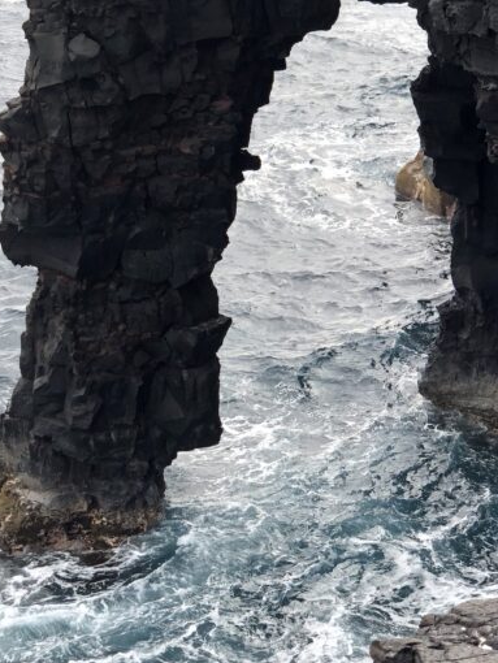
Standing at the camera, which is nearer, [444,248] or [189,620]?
[189,620]

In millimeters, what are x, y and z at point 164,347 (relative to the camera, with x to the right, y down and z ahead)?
(-2328, 447, 46326)

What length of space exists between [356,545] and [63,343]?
31.0 ft

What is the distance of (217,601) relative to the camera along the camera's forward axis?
139 feet

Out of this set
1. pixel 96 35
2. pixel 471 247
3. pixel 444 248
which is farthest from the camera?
pixel 444 248

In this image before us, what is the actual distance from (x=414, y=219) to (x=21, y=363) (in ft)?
78.0

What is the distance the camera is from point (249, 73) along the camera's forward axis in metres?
44.9

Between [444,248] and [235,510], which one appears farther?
[444,248]

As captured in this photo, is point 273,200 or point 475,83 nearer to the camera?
point 475,83

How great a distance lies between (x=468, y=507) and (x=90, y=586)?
10405 millimetres

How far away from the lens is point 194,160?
44.0 meters

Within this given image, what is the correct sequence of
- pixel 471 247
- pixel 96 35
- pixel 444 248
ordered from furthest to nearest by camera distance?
pixel 444 248
pixel 471 247
pixel 96 35

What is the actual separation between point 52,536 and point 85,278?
23.2ft

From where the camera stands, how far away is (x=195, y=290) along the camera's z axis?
152 feet

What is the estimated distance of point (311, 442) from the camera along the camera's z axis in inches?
1969

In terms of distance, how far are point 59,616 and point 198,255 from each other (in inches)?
404

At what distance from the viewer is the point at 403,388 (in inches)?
2087

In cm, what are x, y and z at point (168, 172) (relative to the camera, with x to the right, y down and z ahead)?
(-212, -418, 4406)

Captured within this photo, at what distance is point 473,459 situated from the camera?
48.3 m

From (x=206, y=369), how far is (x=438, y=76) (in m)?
10.5

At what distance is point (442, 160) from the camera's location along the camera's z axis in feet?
160

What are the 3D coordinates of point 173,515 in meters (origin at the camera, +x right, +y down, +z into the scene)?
(-2.09, 5.08, 46.63)

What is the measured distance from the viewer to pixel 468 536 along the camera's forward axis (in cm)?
4430
